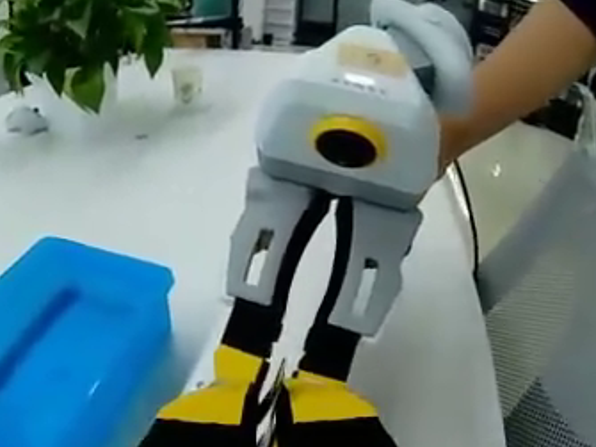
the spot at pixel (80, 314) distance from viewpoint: 0.251 meters
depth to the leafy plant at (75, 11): 0.389 meters
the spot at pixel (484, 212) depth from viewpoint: 2.184 meters
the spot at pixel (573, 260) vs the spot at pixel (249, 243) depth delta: 0.079 meters
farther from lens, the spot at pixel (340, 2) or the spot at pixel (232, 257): the spot at pixel (340, 2)
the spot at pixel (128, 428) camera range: 0.184 meters
